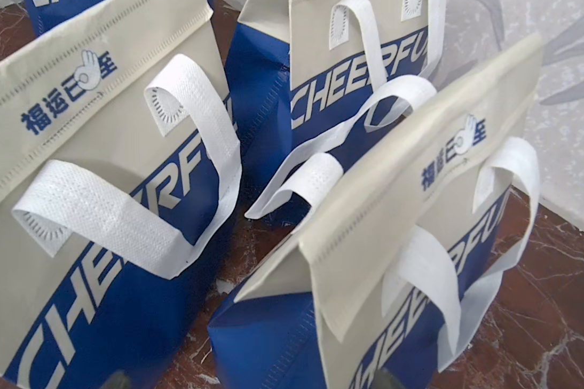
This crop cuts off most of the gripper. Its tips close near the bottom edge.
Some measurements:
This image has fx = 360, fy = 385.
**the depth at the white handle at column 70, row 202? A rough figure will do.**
15 cm

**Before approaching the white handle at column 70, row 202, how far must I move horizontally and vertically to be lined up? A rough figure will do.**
left by 8 cm, then up by 1 cm

